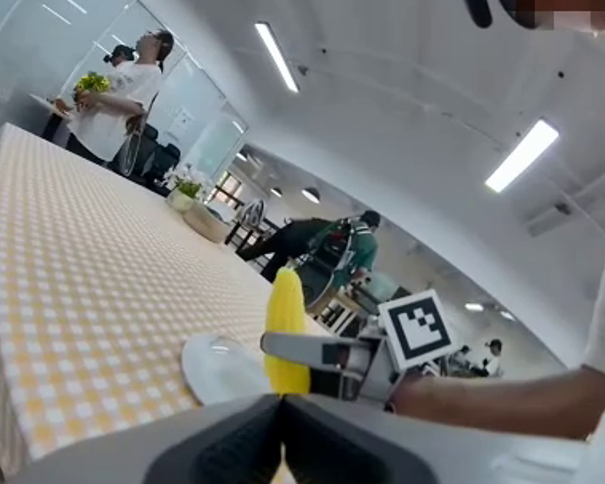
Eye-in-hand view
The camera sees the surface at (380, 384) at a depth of 0.2 metres.
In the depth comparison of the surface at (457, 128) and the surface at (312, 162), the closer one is the surface at (457, 128).
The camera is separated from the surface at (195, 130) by 3.7 metres.
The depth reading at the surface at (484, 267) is 3.3 metres.
